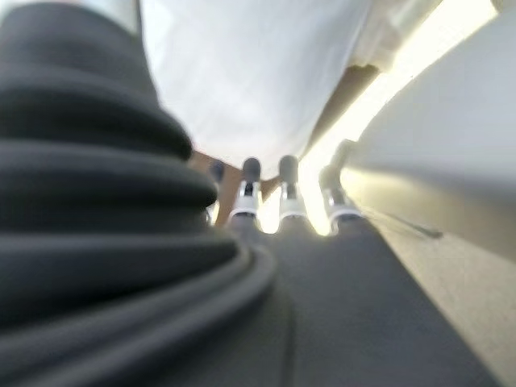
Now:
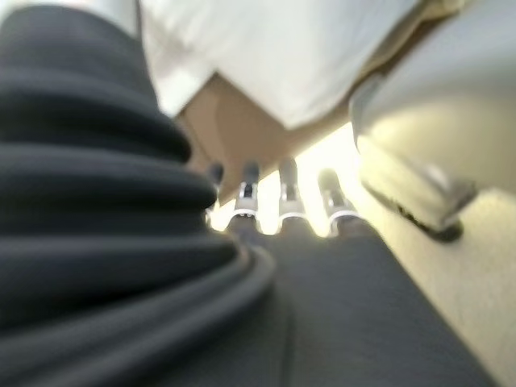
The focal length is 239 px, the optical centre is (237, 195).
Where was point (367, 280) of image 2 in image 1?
on the gripper
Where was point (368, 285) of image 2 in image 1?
on the gripper
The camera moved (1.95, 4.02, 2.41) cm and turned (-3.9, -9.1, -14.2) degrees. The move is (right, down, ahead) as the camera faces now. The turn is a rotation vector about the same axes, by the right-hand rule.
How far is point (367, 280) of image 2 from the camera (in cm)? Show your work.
In image 1: it moves with the camera, so can't triangulate
Depth by eye ≈ 6.4 cm
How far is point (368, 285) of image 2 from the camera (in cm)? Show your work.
In image 1: it moves with the camera, so can't triangulate
Depth by eye ≈ 6.3 cm
